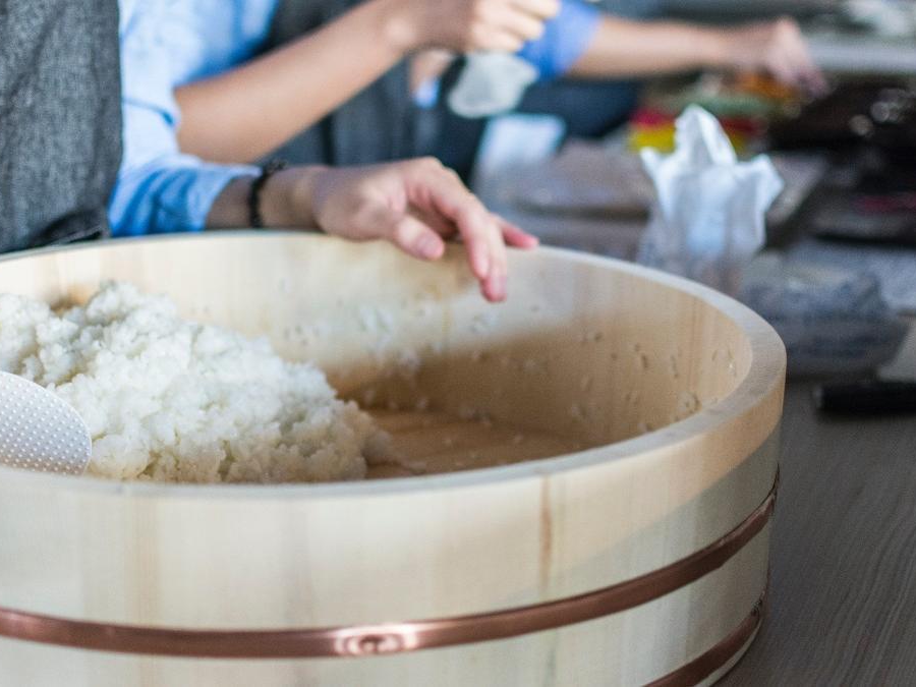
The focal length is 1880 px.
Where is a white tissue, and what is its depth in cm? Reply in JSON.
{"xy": [706, 206], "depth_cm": 166.8}
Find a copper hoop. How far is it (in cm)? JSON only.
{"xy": [285, 640], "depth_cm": 97.5}
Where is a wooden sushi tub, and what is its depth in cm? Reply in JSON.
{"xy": [324, 549], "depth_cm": 96.0}
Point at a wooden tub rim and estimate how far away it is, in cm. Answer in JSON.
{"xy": [468, 479], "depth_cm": 96.8}
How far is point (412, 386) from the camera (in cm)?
152.8
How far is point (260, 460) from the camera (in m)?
1.235
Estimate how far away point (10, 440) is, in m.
1.196
